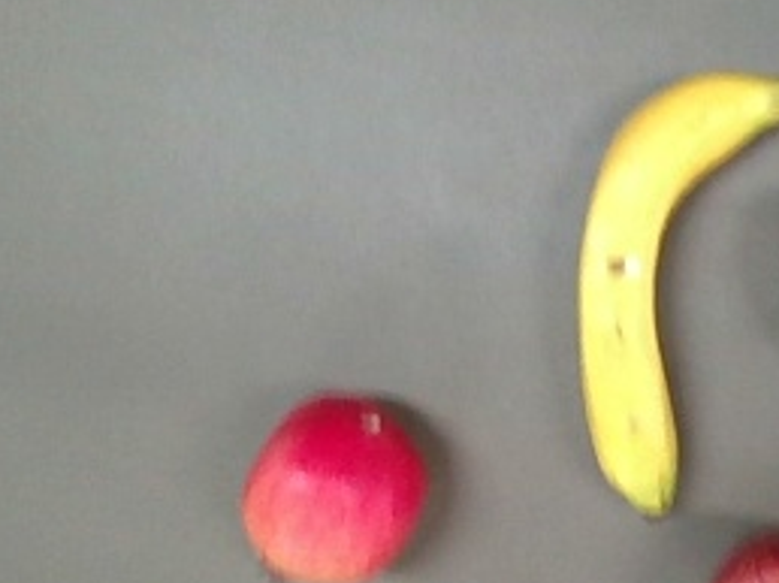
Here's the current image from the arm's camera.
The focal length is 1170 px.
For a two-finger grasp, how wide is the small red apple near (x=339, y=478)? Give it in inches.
3 inches
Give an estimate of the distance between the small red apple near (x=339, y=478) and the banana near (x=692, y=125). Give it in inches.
8 inches
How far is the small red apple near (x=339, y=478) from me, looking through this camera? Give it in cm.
47 centimetres
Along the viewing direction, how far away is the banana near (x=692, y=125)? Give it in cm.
47 centimetres
